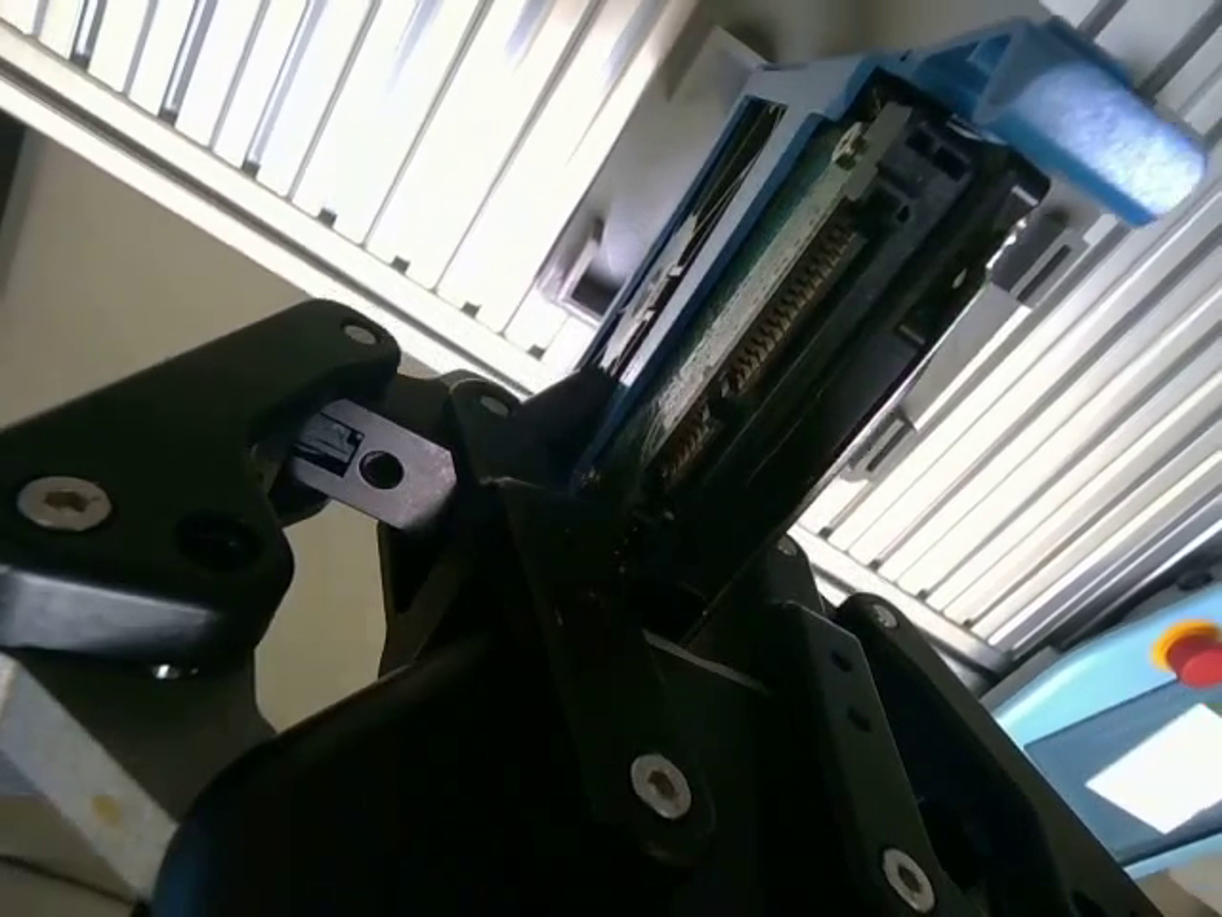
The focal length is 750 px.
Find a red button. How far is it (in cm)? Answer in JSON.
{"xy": [1194, 658], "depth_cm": 41.0}
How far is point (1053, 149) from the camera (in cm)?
8.1
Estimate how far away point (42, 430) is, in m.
0.067
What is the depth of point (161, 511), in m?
0.066
